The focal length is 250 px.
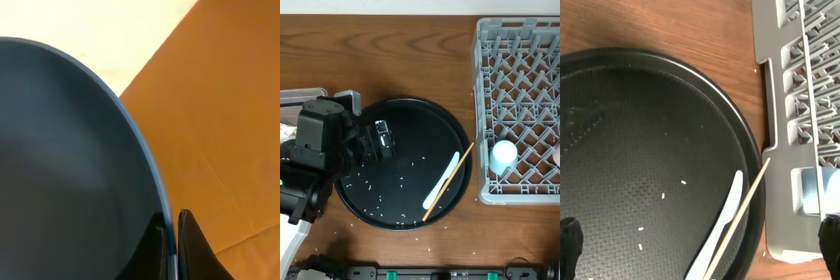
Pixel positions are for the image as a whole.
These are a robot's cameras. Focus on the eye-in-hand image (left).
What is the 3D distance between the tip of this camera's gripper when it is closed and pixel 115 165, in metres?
0.06

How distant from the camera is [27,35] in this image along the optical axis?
378mm

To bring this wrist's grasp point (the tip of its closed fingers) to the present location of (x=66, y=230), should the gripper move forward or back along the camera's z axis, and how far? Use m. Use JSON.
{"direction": "forward", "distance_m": 0.069}

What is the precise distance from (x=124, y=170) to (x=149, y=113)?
0.43 meters

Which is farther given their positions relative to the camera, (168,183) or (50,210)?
(168,183)

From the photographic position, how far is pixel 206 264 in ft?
0.20

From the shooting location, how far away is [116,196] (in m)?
0.15

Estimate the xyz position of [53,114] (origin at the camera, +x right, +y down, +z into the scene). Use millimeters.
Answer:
(-51, -15, 160)

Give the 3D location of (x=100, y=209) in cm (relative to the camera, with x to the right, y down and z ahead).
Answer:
(-2.3, 4.1, 15.4)

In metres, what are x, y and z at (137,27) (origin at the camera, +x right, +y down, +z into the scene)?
(-0.004, -0.202, 0.455)

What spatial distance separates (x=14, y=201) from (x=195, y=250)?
0.15 meters

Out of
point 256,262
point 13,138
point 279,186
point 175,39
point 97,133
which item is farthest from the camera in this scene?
point 175,39

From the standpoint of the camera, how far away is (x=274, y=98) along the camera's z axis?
1.229ft

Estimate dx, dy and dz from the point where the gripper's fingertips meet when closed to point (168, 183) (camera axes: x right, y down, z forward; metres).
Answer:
(0.050, 0.058, 0.447)

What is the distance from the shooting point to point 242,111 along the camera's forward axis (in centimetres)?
41.2

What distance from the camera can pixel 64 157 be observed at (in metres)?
0.17

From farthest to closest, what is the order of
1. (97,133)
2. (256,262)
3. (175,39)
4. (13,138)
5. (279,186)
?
1. (175,39)
2. (256,262)
3. (279,186)
4. (13,138)
5. (97,133)

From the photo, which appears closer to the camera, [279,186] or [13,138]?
[13,138]

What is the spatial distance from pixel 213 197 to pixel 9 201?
1.225 ft

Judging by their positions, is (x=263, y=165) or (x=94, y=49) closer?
(x=263, y=165)

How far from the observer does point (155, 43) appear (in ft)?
1.69

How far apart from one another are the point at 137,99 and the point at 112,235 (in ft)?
1.51

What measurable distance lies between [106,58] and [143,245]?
458mm

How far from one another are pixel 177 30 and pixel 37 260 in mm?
460

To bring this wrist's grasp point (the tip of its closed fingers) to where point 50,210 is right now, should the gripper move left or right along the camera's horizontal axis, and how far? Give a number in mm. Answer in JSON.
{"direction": "left", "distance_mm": 68}

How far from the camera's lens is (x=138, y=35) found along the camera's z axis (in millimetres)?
474

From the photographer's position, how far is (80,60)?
0.46 m
